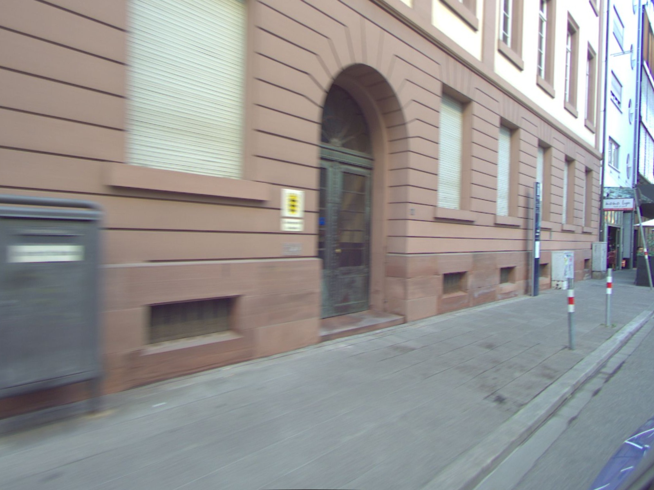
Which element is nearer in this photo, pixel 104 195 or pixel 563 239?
pixel 104 195

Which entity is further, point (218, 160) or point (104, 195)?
point (218, 160)

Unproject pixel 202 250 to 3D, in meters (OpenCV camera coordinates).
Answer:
(-1.23, 0.06, 3.97)

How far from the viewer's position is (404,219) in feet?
22.0

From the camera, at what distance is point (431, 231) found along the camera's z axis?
7154mm

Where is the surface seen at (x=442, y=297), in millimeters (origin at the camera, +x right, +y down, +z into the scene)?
(2057, 911, 7370)

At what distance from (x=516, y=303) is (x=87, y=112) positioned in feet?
28.3

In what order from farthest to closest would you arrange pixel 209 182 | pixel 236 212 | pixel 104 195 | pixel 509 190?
pixel 509 190
pixel 236 212
pixel 209 182
pixel 104 195

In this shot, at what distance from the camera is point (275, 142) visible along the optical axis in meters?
4.58

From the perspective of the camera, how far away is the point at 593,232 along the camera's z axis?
52.8ft

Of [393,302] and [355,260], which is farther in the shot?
[355,260]

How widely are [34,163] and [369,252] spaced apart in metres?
5.01

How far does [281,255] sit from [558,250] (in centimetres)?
1046

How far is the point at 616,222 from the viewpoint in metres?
19.6

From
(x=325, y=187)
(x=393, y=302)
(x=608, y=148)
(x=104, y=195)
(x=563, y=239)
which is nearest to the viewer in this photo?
(x=104, y=195)

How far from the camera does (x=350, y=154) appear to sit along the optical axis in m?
6.50

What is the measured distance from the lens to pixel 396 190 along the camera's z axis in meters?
6.79

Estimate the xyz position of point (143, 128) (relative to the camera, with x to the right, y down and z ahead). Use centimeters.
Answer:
(-173, -105, 374)

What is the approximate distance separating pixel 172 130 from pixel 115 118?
2.19 feet

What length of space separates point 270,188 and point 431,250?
3682mm

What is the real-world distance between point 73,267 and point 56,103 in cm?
130

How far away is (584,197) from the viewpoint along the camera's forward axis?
1487 centimetres

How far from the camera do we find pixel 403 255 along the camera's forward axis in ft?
21.8
